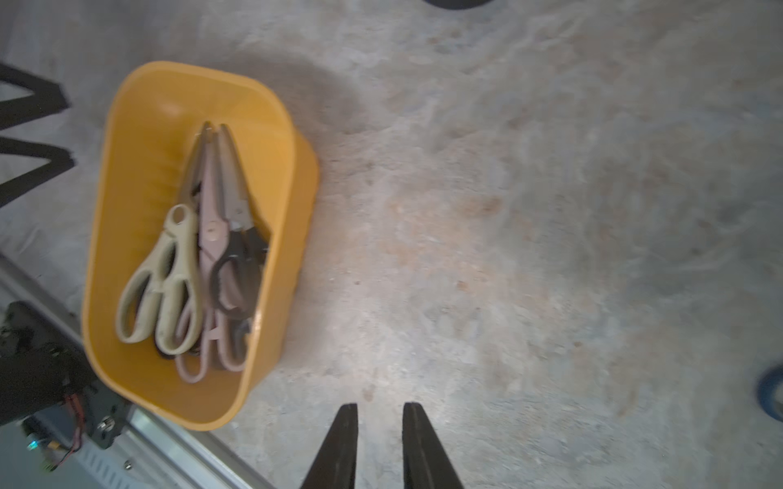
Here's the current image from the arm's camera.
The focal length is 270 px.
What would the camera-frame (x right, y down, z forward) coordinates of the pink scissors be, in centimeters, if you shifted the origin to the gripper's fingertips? (-14.1, 1.0, 14.3)
